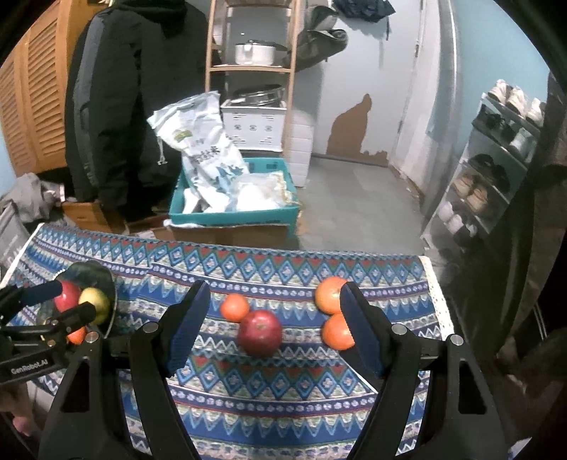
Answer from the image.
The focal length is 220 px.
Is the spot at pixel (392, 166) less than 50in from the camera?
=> No.
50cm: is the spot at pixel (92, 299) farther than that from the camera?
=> No.
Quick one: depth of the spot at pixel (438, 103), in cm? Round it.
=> 100cm.
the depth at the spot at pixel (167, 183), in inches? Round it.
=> 26in.
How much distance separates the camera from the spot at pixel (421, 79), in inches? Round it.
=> 41in.
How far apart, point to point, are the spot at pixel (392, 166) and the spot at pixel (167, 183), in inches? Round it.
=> 68in.
